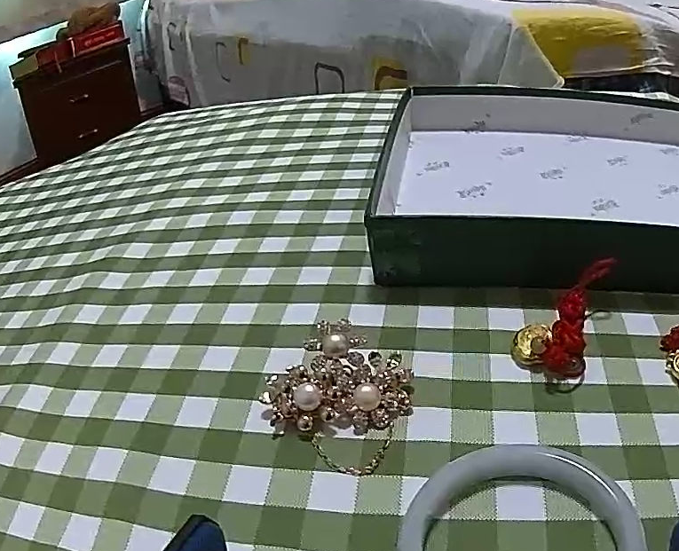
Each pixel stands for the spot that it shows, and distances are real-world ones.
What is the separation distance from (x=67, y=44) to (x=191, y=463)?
2129 millimetres

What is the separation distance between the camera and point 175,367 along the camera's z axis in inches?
8.73

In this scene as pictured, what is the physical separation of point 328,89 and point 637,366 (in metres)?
0.828

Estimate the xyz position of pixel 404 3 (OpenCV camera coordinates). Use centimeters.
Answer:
(7.1, -37.9, 69.1)

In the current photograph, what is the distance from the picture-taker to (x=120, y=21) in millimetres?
1896

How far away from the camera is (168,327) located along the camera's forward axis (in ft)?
0.807

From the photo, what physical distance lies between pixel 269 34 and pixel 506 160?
2.841ft

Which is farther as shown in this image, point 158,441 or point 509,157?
point 509,157

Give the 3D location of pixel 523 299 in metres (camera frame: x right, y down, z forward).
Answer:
(0.079, 0.009, 0.227)

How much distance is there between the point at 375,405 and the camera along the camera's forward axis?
180 mm

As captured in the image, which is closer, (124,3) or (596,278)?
(596,278)

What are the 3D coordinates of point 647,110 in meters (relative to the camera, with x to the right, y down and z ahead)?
(0.227, -0.137, 0.362)

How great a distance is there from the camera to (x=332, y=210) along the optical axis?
31.6 cm

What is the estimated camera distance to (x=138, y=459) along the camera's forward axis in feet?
0.601

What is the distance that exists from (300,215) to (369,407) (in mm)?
162

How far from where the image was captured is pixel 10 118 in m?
2.044

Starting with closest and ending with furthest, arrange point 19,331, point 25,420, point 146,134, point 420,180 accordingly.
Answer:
point 25,420
point 19,331
point 420,180
point 146,134

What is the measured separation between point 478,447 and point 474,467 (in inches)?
0.51

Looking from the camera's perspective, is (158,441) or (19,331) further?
(19,331)

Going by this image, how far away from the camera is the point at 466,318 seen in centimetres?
22.2

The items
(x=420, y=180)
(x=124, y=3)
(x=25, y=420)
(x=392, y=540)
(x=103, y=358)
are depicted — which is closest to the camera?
(x=392, y=540)

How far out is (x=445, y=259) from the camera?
231 mm

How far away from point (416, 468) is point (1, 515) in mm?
161
